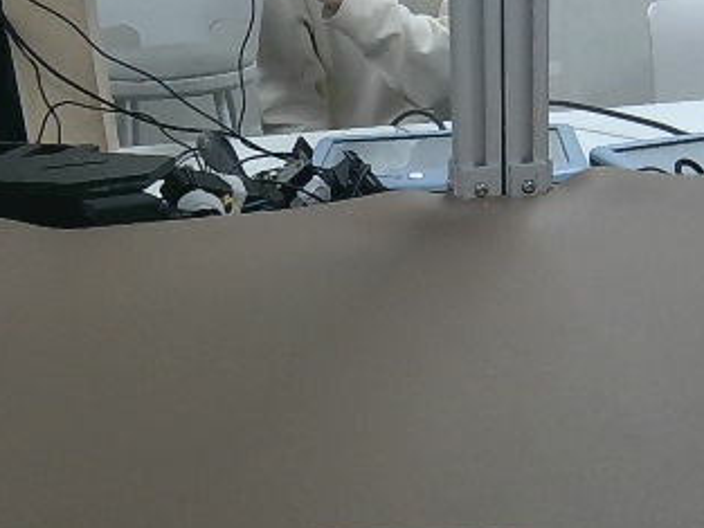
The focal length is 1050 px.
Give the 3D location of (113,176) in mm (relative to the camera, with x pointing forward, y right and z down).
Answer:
(757, -170, -63)

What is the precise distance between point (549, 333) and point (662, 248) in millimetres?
140

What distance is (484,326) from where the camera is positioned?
20.60 inches

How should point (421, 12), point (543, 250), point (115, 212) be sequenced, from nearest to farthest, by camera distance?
point (543, 250) < point (115, 212) < point (421, 12)

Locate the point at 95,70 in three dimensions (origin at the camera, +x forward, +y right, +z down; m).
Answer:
(1.277, -0.308, -0.232)

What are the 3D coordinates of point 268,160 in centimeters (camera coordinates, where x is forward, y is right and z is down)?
(112.9, -8.9, -11.1)

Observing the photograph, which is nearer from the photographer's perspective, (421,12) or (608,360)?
(608,360)

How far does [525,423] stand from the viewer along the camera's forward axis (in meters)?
0.428

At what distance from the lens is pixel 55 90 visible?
4.180ft

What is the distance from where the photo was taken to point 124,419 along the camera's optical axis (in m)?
0.457

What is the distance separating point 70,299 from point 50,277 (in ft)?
0.150

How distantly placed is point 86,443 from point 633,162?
2.475ft

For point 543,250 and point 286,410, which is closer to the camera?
point 286,410

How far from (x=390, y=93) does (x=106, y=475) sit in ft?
4.223

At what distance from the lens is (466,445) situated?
41.5 cm

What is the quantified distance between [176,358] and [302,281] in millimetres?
108

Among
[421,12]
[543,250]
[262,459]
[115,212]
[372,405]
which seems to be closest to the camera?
[262,459]

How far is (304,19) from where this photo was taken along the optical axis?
1.718 metres

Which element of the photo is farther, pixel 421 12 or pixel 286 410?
pixel 421 12

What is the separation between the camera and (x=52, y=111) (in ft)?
4.174

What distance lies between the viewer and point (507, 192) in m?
0.708

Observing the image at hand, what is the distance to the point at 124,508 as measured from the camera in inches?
15.33

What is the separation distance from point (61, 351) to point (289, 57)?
1.278m
